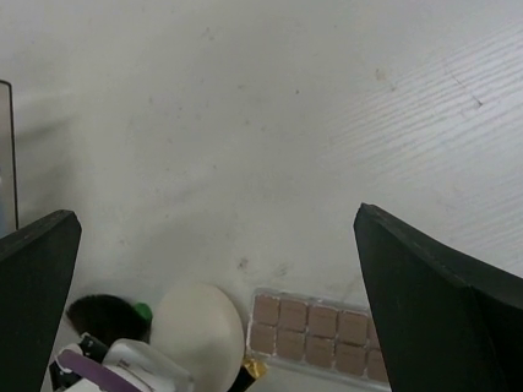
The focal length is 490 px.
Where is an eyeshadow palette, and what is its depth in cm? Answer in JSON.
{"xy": [310, 335], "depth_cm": 33.4}
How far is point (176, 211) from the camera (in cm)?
40.1
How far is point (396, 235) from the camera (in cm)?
11.4
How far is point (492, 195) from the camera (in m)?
0.30
